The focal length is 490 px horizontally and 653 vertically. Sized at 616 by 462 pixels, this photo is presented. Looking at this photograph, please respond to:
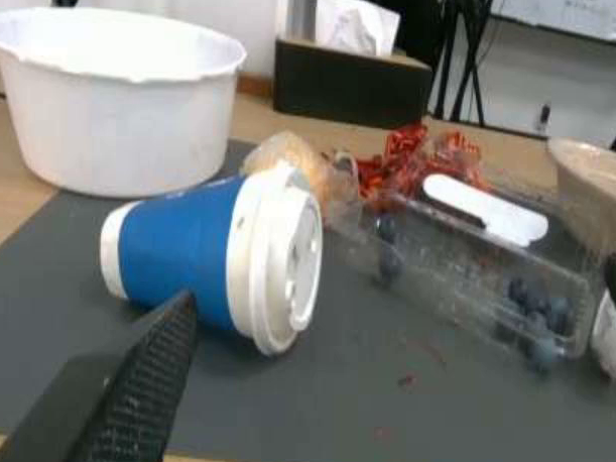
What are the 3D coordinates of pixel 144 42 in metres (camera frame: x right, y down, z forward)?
(-0.184, -0.161, 0.582)

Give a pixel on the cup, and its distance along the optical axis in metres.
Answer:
(218,256), 0.270 metres

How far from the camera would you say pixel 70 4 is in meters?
0.649

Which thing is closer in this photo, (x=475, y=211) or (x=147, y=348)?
(x=147, y=348)

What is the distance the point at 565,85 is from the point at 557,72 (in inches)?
3.33

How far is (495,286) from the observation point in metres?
0.379

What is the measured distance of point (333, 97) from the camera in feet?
2.337

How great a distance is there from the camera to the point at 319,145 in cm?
63.5

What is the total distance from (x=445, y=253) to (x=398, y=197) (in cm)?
6.5

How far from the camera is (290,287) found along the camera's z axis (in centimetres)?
27.3

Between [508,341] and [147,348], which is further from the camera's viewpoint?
[508,341]

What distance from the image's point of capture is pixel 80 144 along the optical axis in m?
0.422

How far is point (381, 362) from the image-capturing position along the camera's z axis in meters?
0.315

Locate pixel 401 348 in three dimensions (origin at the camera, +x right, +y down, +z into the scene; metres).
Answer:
(0.064, 0.060, 0.328)

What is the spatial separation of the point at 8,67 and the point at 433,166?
1.261 ft

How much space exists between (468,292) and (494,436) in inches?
3.66

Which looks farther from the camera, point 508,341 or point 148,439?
point 508,341

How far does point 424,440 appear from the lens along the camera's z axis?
268 millimetres
